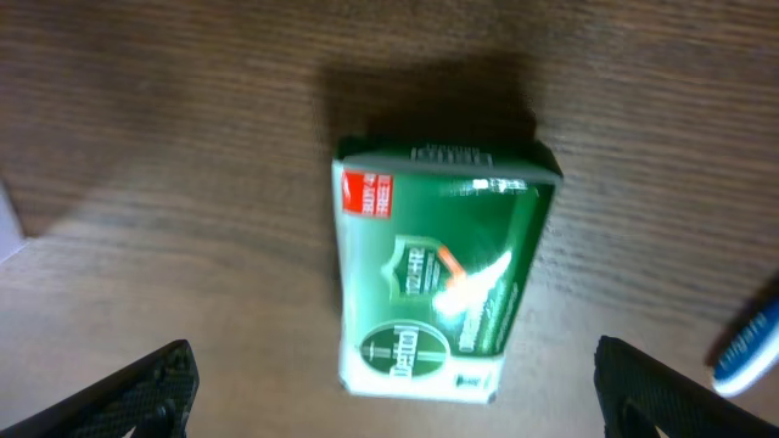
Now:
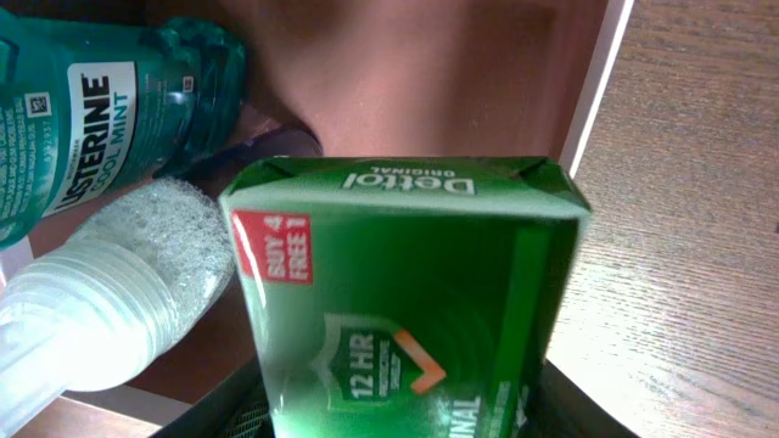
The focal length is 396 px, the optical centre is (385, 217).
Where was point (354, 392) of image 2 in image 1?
moved
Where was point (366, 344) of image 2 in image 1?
moved
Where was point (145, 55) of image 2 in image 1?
out of view
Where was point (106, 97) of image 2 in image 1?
out of view
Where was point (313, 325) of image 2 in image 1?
moved
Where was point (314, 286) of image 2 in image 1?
moved
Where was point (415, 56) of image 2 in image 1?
out of view
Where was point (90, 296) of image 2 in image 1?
out of view
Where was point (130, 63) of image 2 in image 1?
out of view
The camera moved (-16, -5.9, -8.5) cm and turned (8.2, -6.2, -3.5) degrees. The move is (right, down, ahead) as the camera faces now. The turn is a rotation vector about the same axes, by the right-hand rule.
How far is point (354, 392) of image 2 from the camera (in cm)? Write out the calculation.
Same point in image 1: it moved, so can't triangulate
Depth by eye ≈ 6.8 cm
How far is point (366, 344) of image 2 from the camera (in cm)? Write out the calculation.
Same point in image 1: it moved, so can't triangulate
Depth by eye ≈ 6.3 cm
